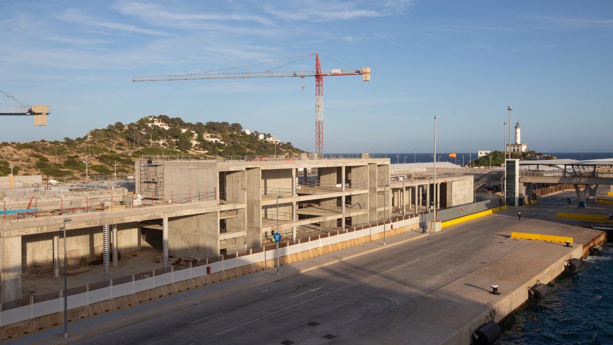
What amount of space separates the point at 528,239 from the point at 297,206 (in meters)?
26.7

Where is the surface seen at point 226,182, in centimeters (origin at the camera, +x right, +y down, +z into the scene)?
(-806, 98, 4600)

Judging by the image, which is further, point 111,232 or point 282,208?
point 282,208

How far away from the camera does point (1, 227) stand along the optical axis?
2781 centimetres

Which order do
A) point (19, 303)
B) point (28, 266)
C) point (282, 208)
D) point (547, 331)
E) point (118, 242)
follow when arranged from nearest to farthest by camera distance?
point (19, 303) < point (547, 331) < point (28, 266) < point (118, 242) < point (282, 208)

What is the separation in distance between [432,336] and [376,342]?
323 centimetres

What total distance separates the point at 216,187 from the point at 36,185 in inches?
953

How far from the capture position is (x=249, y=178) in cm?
4553

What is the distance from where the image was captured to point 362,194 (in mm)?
59625

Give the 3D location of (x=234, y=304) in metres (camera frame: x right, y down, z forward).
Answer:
(-4.74, 8.74, 30.16)

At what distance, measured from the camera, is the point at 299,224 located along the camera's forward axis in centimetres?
4916

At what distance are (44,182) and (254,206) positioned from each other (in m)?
48.0

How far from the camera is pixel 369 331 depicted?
82.7ft

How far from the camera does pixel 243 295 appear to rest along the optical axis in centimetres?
3238

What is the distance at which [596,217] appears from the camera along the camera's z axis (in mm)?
64562

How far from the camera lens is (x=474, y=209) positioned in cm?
7138

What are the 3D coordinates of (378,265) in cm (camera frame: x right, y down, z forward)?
(643, 823, 4062)

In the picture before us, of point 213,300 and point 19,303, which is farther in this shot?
point 213,300

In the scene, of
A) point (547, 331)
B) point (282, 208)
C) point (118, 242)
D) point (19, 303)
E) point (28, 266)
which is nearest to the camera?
point (19, 303)

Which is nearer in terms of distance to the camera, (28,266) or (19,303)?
(19,303)

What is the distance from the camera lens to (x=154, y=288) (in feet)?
101

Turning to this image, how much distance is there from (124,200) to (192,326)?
1746 cm

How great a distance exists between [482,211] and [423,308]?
48722mm
